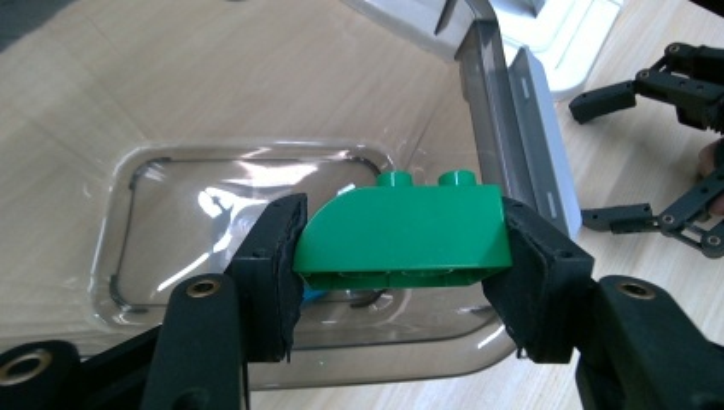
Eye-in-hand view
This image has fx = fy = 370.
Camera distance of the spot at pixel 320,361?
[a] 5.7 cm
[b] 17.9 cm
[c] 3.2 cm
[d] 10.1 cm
[d] 10.1 cm
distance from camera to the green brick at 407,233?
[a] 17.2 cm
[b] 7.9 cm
[b] 7.9 cm
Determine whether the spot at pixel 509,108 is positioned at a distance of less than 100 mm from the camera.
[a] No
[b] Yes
[a] No
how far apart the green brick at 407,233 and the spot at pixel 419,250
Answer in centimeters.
0.4 cm
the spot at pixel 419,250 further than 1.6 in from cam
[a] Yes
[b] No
[a] Yes
